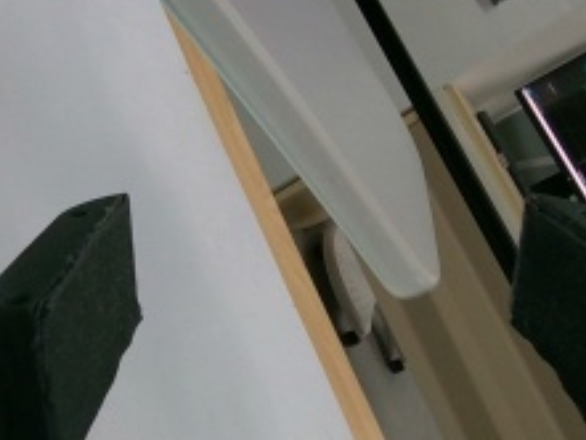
How far does the camera sit from the case at (314, 78), in m?
About 0.12 meters
For the point at (542, 125) and the point at (481, 35), which is farther from the camera?
The point at (542, 125)
How far from the case at (314, 78) is the point at (542, 125), in m?
About 1.70 meters
